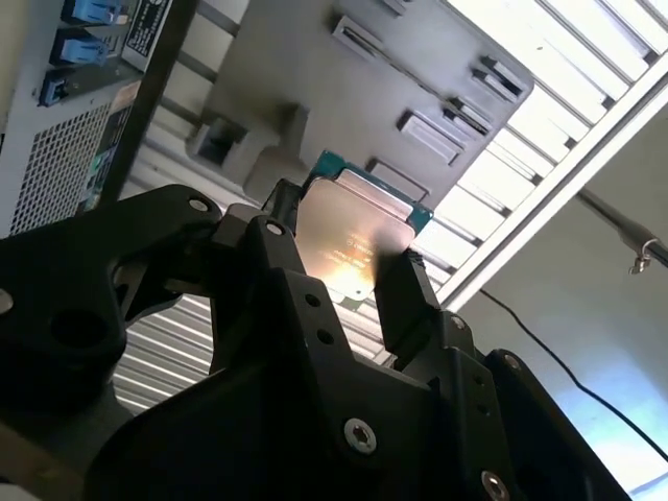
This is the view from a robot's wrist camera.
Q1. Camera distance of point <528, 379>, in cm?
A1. 10.5

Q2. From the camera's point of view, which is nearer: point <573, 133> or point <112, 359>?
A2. point <112, 359>

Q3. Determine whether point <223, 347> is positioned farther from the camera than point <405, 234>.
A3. no

